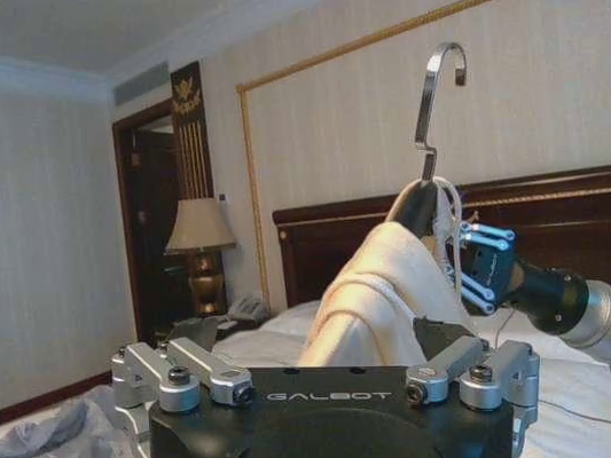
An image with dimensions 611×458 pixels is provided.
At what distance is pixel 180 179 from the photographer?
3.190 meters

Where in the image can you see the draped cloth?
[375, 300]

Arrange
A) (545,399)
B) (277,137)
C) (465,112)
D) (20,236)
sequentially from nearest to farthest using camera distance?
(545,399) < (465,112) < (277,137) < (20,236)

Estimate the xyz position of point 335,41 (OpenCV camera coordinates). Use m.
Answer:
(0.156, -0.986, 2.365)

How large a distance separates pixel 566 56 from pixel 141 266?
3.224 m

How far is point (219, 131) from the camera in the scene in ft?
9.651

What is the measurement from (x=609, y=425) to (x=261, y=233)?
6.852ft

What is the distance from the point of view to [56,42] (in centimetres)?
297.5

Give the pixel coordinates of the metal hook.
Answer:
(425, 100)

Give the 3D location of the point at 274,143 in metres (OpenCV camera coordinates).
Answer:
(-0.185, -0.507, 2.674)

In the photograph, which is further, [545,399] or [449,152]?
[449,152]

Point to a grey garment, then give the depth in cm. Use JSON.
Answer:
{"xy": [26, 452], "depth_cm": 98.6}

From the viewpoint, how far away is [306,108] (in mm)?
2514

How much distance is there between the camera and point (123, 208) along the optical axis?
3731 millimetres

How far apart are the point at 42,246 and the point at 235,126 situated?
1731 mm

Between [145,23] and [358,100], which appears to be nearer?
[358,100]

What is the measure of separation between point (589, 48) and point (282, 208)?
1641 mm

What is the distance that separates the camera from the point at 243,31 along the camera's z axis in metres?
2.733

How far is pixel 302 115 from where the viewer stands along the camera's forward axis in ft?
8.315

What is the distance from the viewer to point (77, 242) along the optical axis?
3460 mm
